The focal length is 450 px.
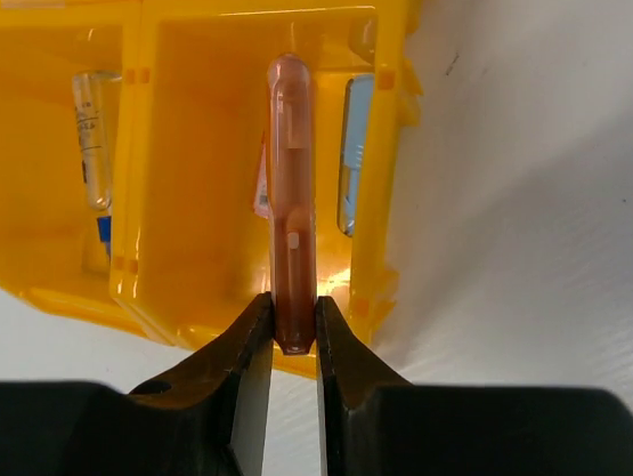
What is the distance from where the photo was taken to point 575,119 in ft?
0.715

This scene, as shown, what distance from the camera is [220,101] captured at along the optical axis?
0.815ft

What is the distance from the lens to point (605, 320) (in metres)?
0.217

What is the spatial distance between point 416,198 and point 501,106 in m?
0.062

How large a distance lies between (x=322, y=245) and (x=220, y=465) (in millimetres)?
201

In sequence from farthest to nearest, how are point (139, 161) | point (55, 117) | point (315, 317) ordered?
point (55, 117) > point (139, 161) > point (315, 317)

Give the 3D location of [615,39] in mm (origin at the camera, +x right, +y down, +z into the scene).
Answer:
(140, -93, 211)

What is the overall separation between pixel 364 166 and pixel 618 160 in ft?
0.427

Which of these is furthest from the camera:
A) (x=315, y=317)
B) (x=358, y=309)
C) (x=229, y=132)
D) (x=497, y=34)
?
(x=229, y=132)

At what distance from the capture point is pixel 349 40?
20.0 centimetres

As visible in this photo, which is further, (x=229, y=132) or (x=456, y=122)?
(x=229, y=132)

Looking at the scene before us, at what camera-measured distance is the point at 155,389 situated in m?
0.072

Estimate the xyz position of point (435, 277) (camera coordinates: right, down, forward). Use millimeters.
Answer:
(64, 22, 243)

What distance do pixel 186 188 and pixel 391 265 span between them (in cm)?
11.8

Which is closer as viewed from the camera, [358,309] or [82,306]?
[358,309]

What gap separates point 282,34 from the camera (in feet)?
0.663

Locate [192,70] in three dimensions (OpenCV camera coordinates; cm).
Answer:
(-6.2, -8.3, 22.2)

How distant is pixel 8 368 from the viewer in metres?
0.355

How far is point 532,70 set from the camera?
223mm

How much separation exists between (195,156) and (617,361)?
0.770 ft

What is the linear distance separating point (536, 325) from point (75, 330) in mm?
311

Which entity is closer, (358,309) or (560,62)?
(358,309)

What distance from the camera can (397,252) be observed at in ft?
0.816
